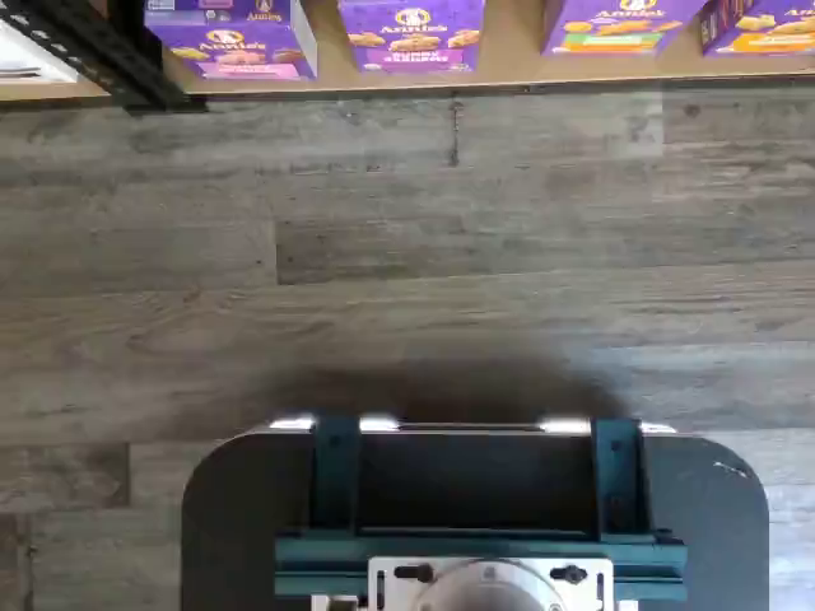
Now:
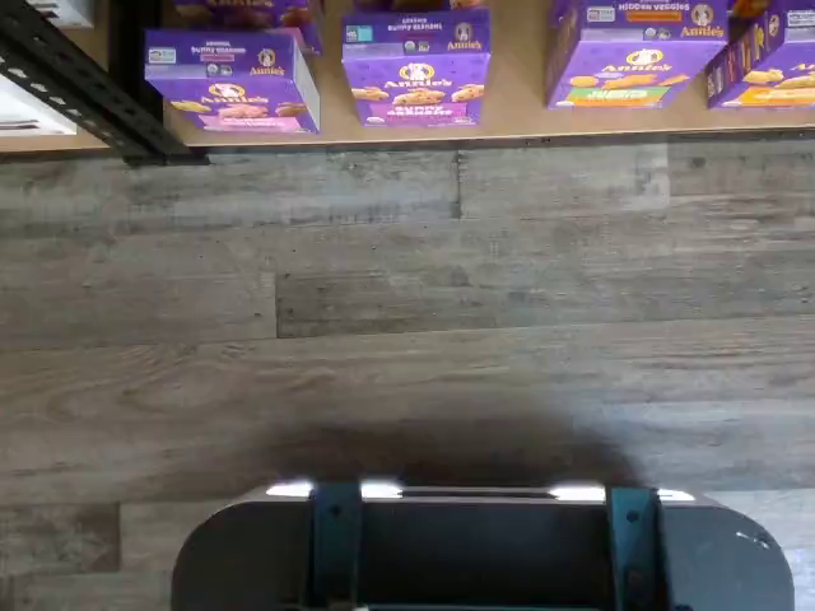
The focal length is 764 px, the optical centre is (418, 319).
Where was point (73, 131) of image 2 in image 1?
[74, 79]
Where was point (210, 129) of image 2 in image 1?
[209, 76]
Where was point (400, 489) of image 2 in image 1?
[397, 424]
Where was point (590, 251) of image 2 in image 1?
[584, 198]
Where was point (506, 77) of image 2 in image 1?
[502, 22]
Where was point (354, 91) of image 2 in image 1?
[351, 36]
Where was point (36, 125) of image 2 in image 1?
[37, 73]
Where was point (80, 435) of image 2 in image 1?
[89, 379]
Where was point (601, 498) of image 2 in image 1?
[586, 430]
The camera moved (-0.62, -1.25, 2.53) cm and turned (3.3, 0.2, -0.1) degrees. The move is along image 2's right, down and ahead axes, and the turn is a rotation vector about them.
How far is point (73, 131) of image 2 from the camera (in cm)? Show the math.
Same point in image 1: (74, 79)
Lens distortion: small
Corrected for the turn = (74, 79) rotated by (-3.3, -0.2, 0.1) degrees = (77, 126)
Parallax in y = 126 - 131 = -5 px, too small to triangulate
Depth by eye ≈ 90.3 cm
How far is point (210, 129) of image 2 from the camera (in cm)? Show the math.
Same point in image 1: (209, 76)
Lens distortion: small
Corrected for the turn = (209, 76) rotated by (-3.3, -0.2, 0.1) degrees = (210, 123)
Parallax in y = 123 - 129 = -6 px, too small to triangulate
Depth by eye ≈ 88.6 cm
